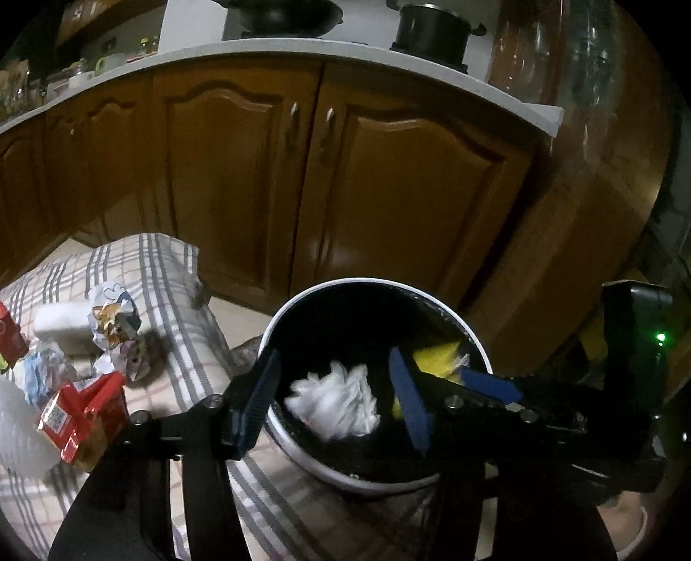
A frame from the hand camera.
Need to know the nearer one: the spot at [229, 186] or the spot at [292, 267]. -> Should be the spot at [229, 186].
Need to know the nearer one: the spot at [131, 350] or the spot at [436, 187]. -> Should be the spot at [131, 350].
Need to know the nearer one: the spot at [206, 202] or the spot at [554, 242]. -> Should be the spot at [554, 242].
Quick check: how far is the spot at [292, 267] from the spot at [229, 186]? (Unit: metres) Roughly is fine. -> Best guess: 0.27 m.
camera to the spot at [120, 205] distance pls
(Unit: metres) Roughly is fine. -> Looks like 0.69 m.
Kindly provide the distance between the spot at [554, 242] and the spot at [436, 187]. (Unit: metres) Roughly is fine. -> Close to 0.28 m.
